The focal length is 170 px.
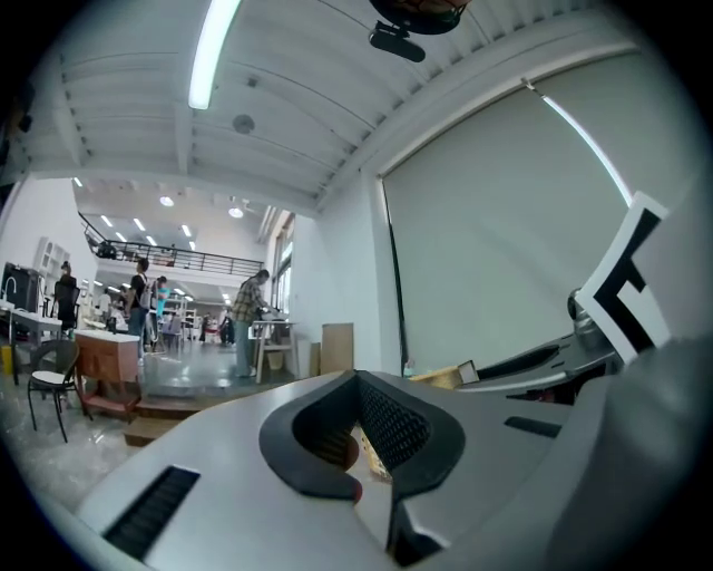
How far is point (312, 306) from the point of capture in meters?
2.270

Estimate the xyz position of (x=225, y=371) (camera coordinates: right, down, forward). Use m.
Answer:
(-1.822, 1.209, 1.909)

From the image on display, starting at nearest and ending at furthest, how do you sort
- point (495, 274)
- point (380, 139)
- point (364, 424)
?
point (364, 424), point (495, 274), point (380, 139)

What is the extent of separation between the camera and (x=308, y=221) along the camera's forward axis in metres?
2.839

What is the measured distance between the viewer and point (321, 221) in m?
2.357

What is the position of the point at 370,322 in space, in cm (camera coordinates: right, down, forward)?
(13.5, 28.8, 133.5)

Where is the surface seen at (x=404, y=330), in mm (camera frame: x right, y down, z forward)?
(429, 365, 1352)

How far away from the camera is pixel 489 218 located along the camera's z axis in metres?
0.859

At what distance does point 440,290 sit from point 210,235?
6267mm

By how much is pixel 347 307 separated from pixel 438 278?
0.867 m

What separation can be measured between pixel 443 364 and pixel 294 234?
3463mm

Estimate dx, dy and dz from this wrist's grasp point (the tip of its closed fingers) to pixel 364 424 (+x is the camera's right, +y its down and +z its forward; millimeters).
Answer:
(-1, 33, -21)

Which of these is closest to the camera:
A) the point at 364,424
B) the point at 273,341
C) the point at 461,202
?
the point at 364,424

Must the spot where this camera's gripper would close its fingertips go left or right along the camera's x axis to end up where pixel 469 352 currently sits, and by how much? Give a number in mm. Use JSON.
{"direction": "right", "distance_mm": 730}

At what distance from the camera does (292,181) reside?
2032 mm

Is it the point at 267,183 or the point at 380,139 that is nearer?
the point at 380,139

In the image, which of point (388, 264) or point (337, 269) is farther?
point (337, 269)

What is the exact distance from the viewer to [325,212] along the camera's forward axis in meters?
2.260

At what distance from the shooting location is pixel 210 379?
4.927 feet

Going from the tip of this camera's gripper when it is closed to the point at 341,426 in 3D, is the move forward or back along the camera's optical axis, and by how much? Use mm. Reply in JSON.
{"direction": "back", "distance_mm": 28}

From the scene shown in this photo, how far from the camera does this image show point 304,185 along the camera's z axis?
7.038ft

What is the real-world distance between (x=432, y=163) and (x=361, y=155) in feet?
2.604

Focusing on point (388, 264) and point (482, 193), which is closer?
point (482, 193)

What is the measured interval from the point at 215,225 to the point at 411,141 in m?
5.954

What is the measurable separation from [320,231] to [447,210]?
1.722 metres

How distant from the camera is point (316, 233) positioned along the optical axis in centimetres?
243.0

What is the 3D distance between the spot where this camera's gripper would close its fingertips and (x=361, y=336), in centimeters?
134.1
